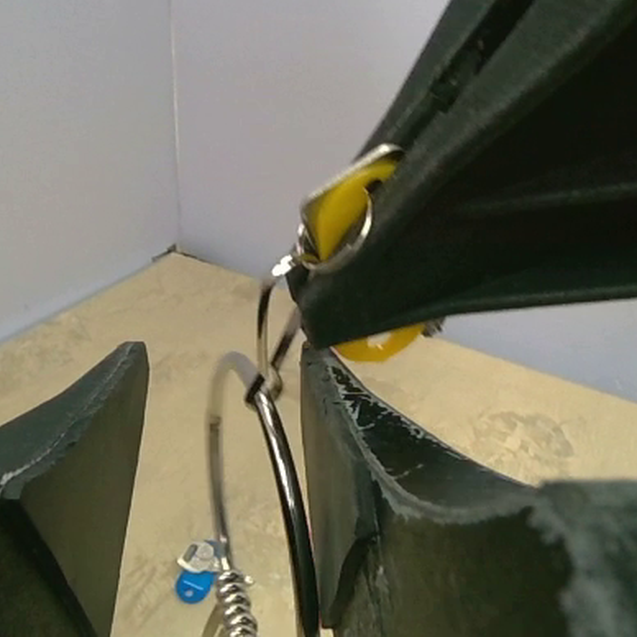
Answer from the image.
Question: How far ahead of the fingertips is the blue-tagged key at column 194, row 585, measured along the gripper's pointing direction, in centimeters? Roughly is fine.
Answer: 4 centimeters

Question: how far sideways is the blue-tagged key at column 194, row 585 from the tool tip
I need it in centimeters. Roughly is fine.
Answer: Left 3 centimeters

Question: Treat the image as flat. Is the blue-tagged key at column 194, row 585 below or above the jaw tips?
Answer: Below

